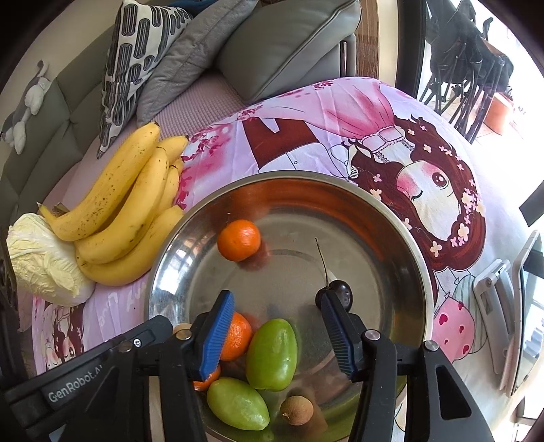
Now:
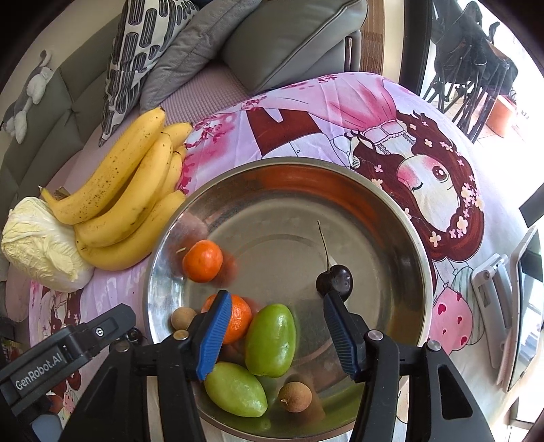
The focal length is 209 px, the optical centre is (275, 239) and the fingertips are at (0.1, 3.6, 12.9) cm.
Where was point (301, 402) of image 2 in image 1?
[302, 416]
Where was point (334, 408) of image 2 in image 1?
[336, 420]
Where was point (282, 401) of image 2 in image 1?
[283, 415]
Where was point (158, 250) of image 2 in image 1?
[157, 267]
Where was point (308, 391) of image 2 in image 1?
[310, 405]
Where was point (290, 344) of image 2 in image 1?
[292, 358]
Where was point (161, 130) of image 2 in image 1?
[156, 145]
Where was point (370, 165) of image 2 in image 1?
[368, 175]
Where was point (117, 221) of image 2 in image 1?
[116, 239]
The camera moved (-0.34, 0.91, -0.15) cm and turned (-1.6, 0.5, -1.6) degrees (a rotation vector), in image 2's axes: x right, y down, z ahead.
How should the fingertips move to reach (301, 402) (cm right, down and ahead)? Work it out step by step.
Match in image 1: (302, 416)
Lens distortion: too large to triangulate
Estimated depth: about 12.5 cm
Right of the camera: about 2.0 cm
Down from the camera: about 12.7 cm
From the fingertips = (right, down, depth) - fingertips = (2.0, 12.7, 12.5) - (0.1, 3.6, 12.9) = (1.9, 9.1, -0.4) cm
Would the fingertips close on that exact spot? no
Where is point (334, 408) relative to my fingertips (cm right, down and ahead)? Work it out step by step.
Match in image 1: (336, 420)
Lens distortion: too large to triangulate
Estimated depth: about 12.3 cm
Right of the camera: about 4.7 cm
Down from the camera: about 13.7 cm
From the fingertips = (right, down, depth) - fingertips = (4.7, 13.7, 12.3) - (0.1, 3.6, 12.9) = (4.6, 10.1, -0.6) cm
Would the fingertips close on that exact spot? no
